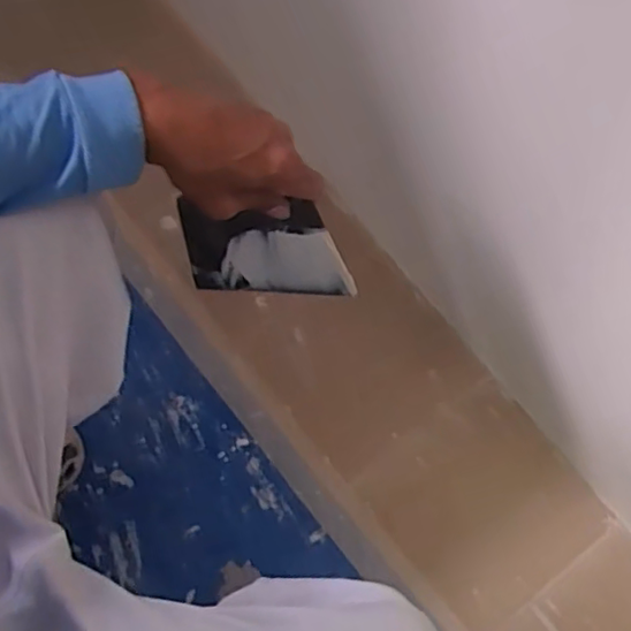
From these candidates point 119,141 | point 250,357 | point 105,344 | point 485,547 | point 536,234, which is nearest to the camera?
point 119,141

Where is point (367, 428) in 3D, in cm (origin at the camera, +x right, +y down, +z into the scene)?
(5.8, 12.6, 75.8)

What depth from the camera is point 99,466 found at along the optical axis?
0.742m

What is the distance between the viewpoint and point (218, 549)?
71.9 centimetres

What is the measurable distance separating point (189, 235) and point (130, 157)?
0.137 m

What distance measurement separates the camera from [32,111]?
400 millimetres

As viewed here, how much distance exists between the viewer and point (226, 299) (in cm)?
81.0

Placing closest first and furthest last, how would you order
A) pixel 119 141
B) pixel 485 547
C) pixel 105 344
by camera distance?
pixel 119 141
pixel 105 344
pixel 485 547

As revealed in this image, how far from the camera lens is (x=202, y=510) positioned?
729 mm

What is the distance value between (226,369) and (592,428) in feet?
1.296

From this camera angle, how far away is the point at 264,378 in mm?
784

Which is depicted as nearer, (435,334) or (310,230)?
(310,230)

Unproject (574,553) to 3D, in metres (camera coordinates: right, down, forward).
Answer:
(0.270, 0.248, 0.707)

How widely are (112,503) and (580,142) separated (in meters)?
0.573

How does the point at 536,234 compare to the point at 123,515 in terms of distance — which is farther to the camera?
the point at 123,515

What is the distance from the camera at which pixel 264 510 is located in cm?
73.2

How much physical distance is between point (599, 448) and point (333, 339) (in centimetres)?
30.7

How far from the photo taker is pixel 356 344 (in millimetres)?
790

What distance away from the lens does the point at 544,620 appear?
68.1cm

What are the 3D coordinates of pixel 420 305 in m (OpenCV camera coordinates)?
(0.120, -0.011, 0.776)

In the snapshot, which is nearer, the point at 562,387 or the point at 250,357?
the point at 562,387

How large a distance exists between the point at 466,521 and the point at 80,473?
414 millimetres

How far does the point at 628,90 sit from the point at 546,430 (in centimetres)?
36.0
